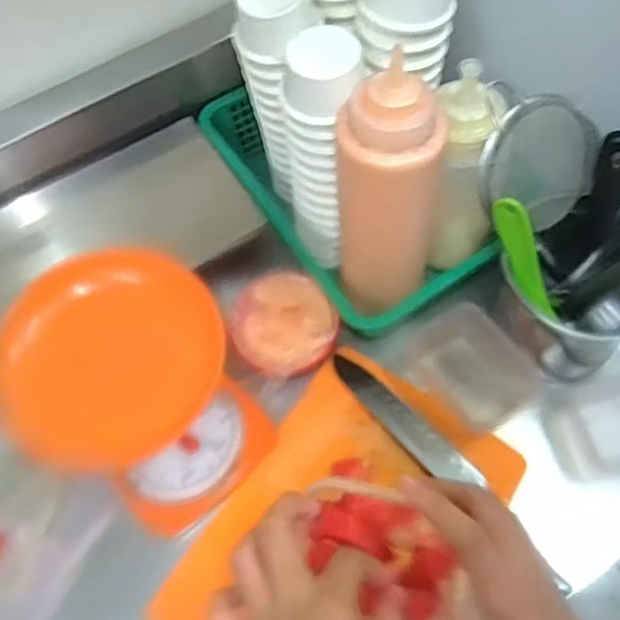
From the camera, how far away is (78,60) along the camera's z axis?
674mm

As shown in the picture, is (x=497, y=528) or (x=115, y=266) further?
(x=115, y=266)

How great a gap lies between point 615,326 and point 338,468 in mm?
262

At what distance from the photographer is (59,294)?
0.46m

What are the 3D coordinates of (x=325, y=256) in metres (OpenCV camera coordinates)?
(0.015, -0.051, 0.613)

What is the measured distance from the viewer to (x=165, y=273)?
0.47 meters

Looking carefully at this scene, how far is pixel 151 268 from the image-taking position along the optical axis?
471 millimetres

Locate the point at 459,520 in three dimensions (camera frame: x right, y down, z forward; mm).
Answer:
(74, 104, 313)

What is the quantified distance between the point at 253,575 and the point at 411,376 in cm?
30.8

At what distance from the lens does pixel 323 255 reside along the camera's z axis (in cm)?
61.4

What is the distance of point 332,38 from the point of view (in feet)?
1.56

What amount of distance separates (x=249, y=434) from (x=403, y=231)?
0.22 meters

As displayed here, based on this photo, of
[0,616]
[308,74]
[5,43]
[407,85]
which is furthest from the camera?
[5,43]

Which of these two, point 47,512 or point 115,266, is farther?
point 47,512

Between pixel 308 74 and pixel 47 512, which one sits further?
pixel 47 512

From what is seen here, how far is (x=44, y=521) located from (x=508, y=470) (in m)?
0.40

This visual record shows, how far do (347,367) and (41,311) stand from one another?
0.29m

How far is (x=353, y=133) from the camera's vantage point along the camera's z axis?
441 mm

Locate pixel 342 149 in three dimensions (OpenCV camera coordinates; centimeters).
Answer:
(2.3, -11.2, 45.3)

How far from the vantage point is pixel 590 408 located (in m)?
0.59

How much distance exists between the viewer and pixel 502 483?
54.5 centimetres

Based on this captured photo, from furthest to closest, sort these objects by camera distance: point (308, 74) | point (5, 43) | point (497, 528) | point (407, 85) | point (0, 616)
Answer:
1. point (5, 43)
2. point (0, 616)
3. point (308, 74)
4. point (407, 85)
5. point (497, 528)

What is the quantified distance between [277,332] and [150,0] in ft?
1.17
